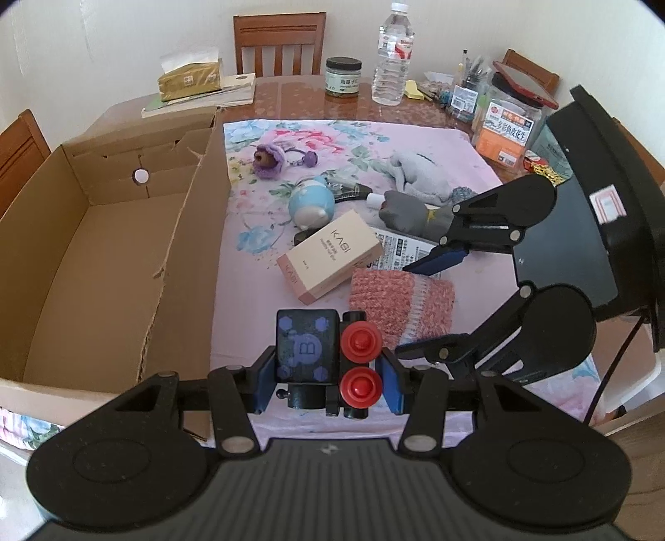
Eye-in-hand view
The camera defines the axes x right, y up, z backward. What's the position of the jar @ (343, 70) relative to it in inches?
(1.1, 16.0, -19.7)
Estimate the offset from the camera to the pink knitted pouch in inches, expressed along x right, y up, z backward.
(2.3, -0.8, -8.7)
